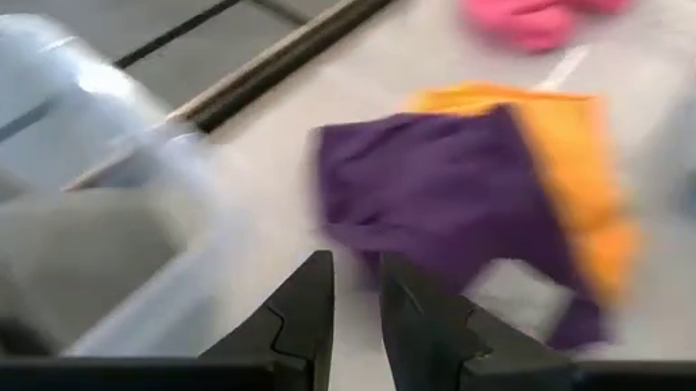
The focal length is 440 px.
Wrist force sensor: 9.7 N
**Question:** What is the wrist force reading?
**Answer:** 9.7 N

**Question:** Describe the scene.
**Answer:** A dark two-fingered gripper is over a pale surface where a purple cloth overlaps an orange one. A clear plastic container is on the left, and a pink item is near the top right. The image is blurred, and a grey tiled area shows past the surface's edge at the upper left.

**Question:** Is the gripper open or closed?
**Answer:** The gripper is open, with a gap between its two fingers.

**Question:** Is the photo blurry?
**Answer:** Yes, much of the photo is blurred.

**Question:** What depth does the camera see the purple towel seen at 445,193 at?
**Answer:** 0.23 m

